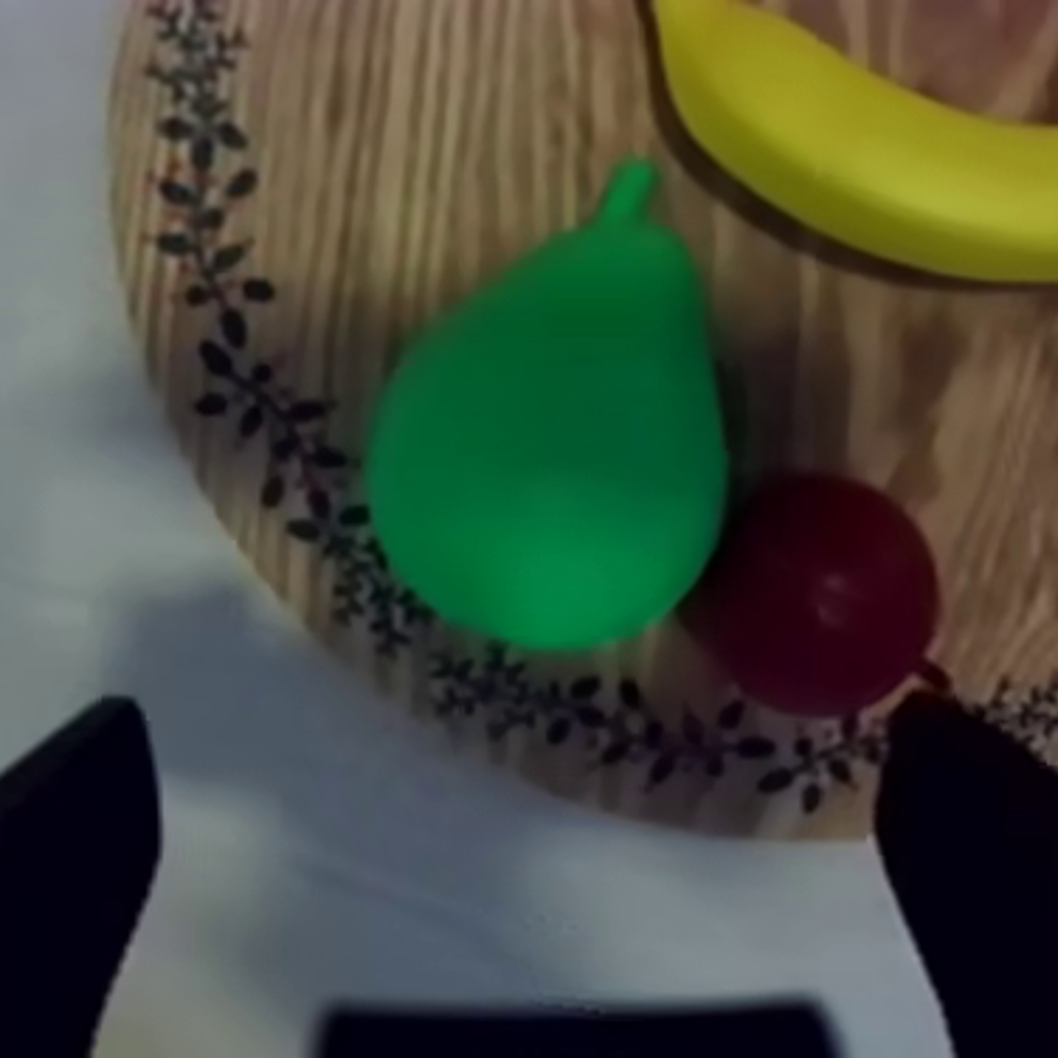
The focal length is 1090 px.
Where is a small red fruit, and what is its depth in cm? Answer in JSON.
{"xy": [817, 586], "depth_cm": 20.7}
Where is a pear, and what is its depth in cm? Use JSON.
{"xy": [550, 451], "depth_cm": 18.9}
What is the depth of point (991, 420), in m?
0.24
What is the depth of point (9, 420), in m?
0.26
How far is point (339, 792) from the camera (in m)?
0.28
